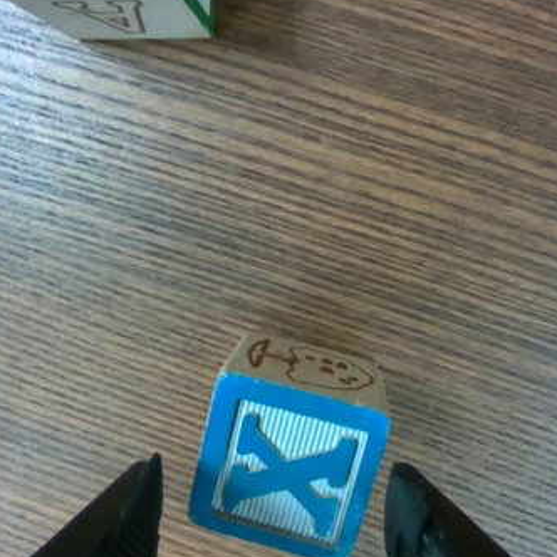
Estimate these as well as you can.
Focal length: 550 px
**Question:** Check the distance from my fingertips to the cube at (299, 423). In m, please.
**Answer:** 0.019 metres

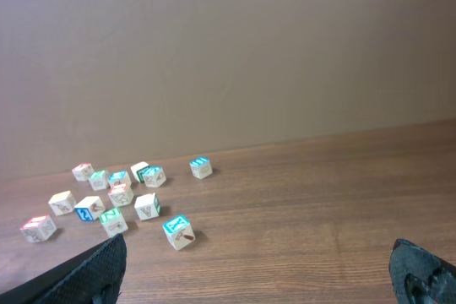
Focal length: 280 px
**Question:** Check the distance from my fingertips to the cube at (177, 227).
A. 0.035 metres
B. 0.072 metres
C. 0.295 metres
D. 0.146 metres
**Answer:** C.

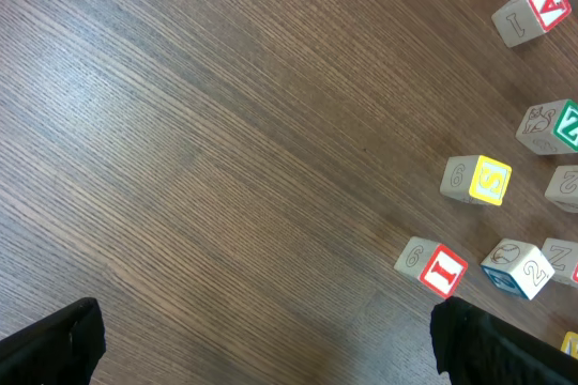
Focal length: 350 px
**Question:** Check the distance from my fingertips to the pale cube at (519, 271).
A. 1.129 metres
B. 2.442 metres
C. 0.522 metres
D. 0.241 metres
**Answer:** D.

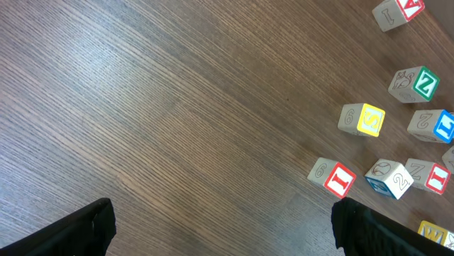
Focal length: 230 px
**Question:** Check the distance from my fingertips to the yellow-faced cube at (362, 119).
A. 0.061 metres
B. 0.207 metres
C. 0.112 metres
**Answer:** B.

